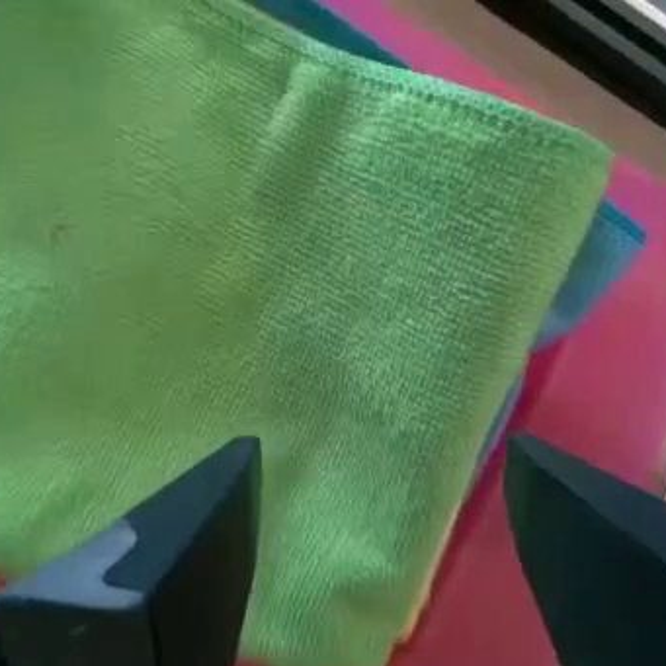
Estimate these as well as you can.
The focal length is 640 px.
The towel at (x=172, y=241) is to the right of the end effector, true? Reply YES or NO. NO
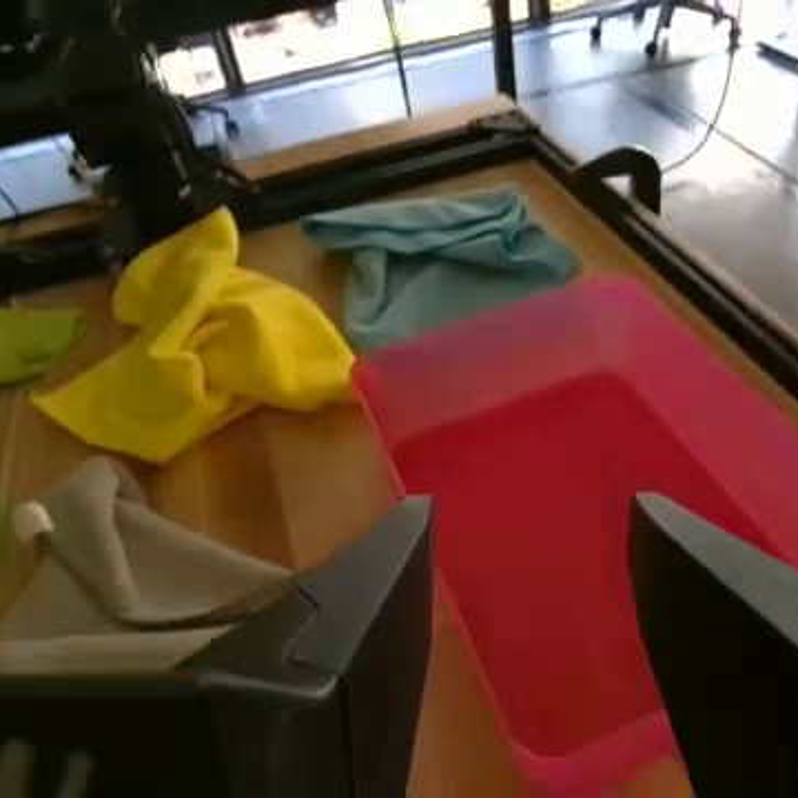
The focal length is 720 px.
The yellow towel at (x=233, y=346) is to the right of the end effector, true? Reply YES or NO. NO
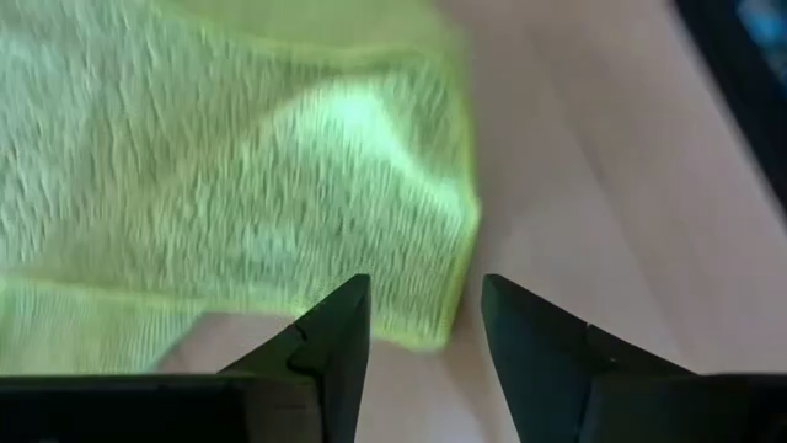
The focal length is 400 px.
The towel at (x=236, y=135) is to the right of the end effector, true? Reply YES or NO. NO
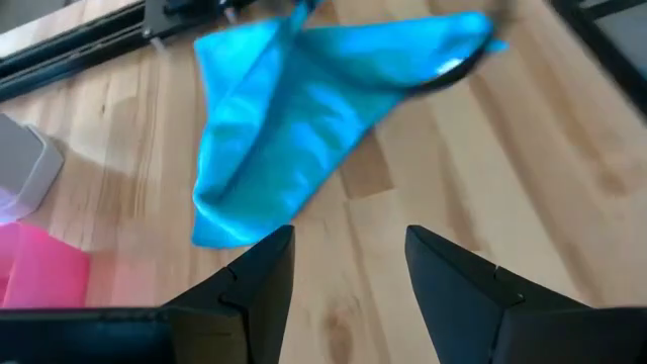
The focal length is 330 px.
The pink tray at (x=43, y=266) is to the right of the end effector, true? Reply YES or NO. NO
